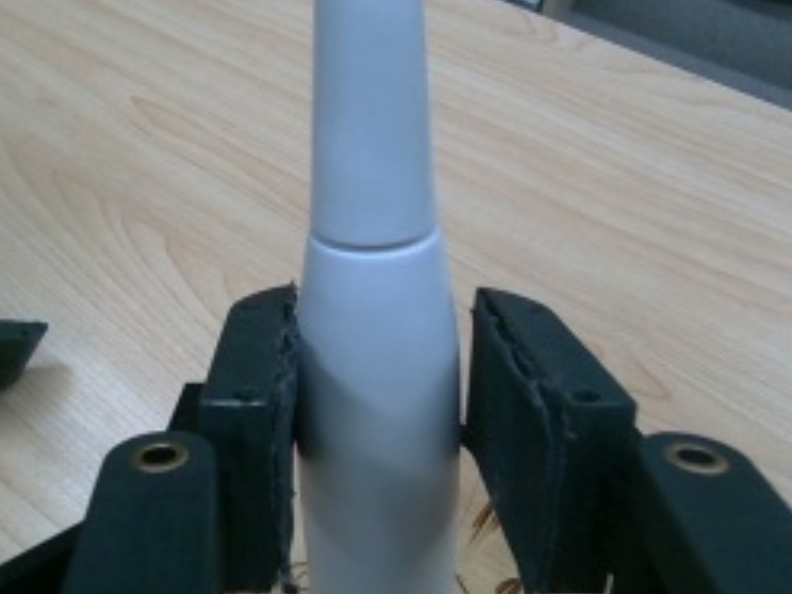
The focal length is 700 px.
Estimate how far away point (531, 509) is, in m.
0.078
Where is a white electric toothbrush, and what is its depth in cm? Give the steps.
Pixel: (375, 308)
Edge pixels: (301, 300), (448, 300)
Size in pixels = 448 - 301 = 147 px
Physical size ≈ 1.8 cm
Depth = focal length · physical size / size in pixels = 700 · 1.8 / 147 = 8.6 cm
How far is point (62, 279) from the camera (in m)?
0.259
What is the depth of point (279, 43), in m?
0.347
